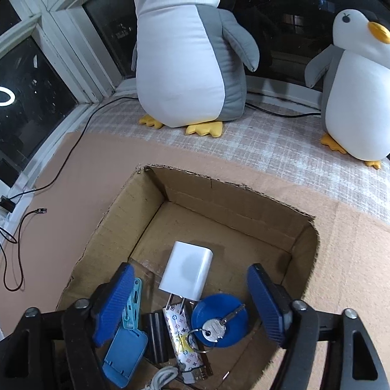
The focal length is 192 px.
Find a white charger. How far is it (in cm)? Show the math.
Location: (188, 270)
Opposite edges: (178, 296), (195, 244)
Apparent size = sqrt((195 - 178)^2 + (296 - 244)^2) = 55 px
Real size: about 4.6 cm
Depth = focal length * real size / apparent size = 192 * 4.6 / 55 = 16.1 cm
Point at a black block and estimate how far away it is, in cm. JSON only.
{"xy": [155, 335], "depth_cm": 15.0}
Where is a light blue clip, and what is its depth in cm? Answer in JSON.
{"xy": [132, 306], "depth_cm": 16.2}
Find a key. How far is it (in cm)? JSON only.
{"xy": [222, 322], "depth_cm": 13.6}
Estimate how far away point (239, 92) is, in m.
0.22
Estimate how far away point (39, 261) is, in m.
0.25
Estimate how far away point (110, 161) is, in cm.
29.4
